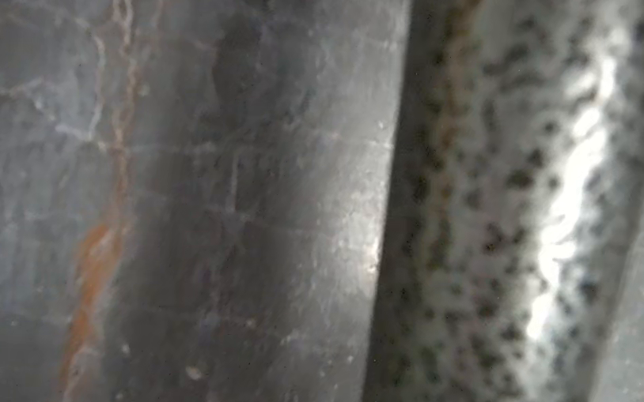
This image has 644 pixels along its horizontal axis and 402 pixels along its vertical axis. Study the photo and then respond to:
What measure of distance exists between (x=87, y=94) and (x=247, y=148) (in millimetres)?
26

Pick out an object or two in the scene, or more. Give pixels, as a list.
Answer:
- speckled shaft [516, 243]

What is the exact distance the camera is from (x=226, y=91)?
9.4 cm

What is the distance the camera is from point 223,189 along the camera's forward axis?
0.317 ft

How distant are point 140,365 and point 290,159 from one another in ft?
0.144

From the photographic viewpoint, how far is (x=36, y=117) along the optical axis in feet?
0.296

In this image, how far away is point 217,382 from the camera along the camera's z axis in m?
0.103

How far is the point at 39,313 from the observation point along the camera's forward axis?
3.75 inches

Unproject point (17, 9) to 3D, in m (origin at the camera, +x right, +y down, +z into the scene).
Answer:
(-0.045, -0.027, 0.087)

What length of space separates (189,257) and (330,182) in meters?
0.028

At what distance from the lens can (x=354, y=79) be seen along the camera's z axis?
0.097 meters

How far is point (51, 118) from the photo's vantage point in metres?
0.091

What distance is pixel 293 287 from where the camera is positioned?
10.2 centimetres

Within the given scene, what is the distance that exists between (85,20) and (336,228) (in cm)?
5.2

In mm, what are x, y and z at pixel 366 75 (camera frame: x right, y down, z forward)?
(9, -21, 97)
